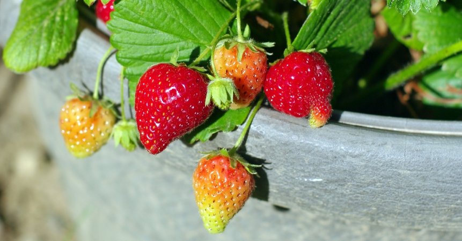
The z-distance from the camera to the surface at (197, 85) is thirty-three centimetres.
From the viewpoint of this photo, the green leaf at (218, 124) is thirty-five centimetres away.
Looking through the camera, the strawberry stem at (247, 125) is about thirty-four centimetres away.
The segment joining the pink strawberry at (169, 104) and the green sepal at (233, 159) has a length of four centimetres.
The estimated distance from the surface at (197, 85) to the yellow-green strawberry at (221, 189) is five centimetres.
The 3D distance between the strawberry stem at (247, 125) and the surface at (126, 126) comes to six centimetres.
